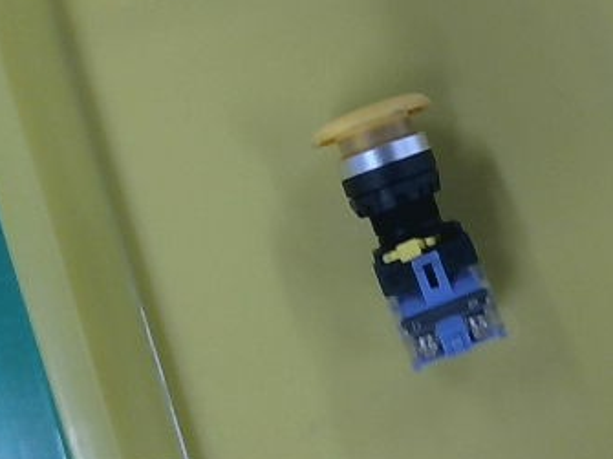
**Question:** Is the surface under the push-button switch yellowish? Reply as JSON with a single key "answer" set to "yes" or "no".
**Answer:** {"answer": "yes"}

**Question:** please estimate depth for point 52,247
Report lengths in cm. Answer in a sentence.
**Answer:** The distance between the lens and point 52,247 is 25.7 cm.

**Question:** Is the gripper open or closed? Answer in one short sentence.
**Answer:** The gripper's fingers aren't visible in this photo, so I can't tell whether it is open or closed.

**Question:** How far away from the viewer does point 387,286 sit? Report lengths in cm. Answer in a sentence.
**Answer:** From the viewpoint of this photo, point 387,286 is 24.7 cm away.

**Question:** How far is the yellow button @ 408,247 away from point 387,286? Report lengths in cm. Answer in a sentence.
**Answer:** The vector from the yellow button @ 408,247 to point 387,286 has a length of 1.3 cm.

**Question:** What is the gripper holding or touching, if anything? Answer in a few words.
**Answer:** Can't tell; no gripper in view

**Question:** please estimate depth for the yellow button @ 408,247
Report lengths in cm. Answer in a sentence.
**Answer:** In camera coordinates, the yellow button @ 408,247 has a depth of 24.5 cm.

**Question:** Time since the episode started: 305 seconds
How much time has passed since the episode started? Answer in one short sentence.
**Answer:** 305 seconds have passed since the episode started.

